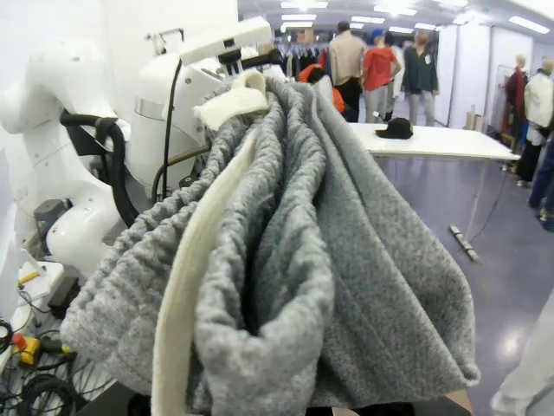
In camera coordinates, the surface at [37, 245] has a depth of 2312 millimetres.
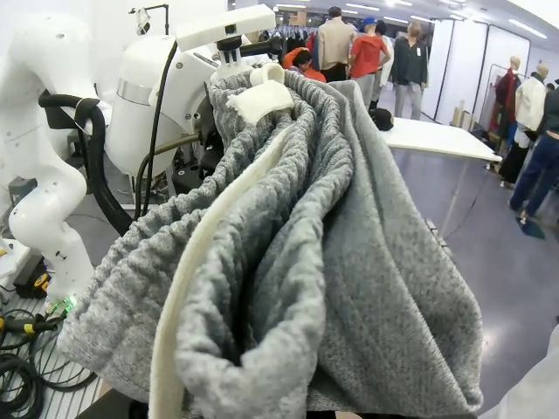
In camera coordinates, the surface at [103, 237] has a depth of 2246 millimetres.
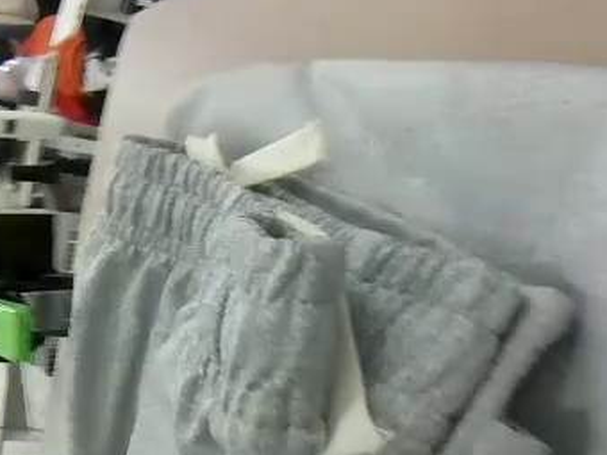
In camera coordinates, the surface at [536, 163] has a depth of 161 millimetres.
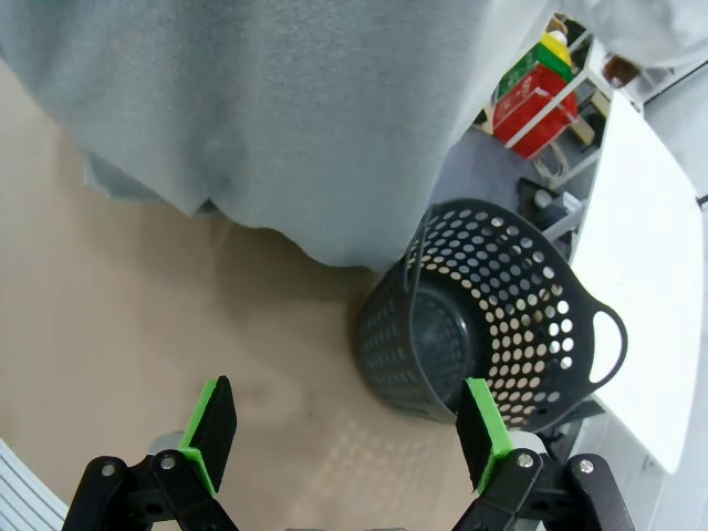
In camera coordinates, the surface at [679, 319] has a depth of 844 millimetres.
